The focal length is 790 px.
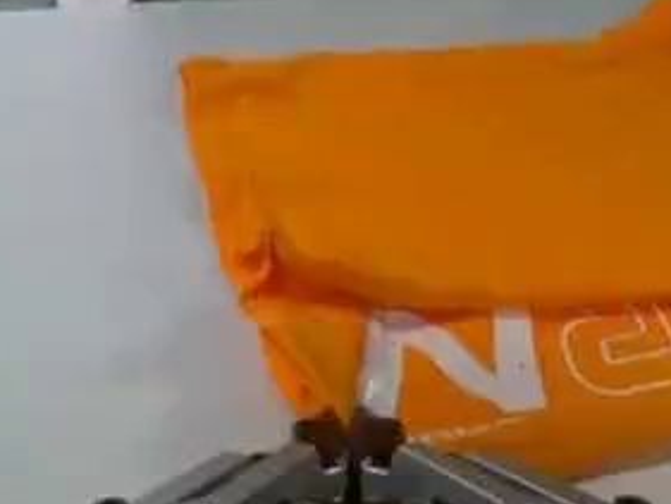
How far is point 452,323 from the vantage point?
27.1cm

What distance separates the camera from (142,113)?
41.3 cm

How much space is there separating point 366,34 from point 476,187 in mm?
207

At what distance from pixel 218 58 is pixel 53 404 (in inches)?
10.73

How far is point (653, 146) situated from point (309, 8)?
27.3cm

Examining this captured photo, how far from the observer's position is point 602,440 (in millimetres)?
238

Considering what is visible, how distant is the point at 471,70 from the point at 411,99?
0.05 meters

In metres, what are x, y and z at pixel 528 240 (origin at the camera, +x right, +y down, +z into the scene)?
(0.076, -0.005, 0.315)

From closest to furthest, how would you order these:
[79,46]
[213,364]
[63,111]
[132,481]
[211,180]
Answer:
[132,481] → [213,364] → [211,180] → [63,111] → [79,46]

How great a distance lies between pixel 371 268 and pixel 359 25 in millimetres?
298

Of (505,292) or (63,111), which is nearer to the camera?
(505,292)

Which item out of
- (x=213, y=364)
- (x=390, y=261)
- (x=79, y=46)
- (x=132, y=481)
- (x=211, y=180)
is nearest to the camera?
(x=132, y=481)

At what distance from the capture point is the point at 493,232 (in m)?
0.32

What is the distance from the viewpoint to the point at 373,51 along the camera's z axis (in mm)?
484

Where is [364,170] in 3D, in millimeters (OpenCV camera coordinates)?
(13, -37, 359)

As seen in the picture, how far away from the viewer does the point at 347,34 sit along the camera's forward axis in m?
0.52

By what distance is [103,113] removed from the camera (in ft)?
1.35

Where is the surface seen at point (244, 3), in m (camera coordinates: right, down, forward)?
(-0.066, -0.180, 0.563)

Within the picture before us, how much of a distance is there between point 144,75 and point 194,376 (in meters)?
0.25

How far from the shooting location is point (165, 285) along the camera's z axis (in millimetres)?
295

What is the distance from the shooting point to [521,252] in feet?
1.01

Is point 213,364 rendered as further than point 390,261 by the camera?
No

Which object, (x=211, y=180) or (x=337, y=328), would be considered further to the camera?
(x=211, y=180)
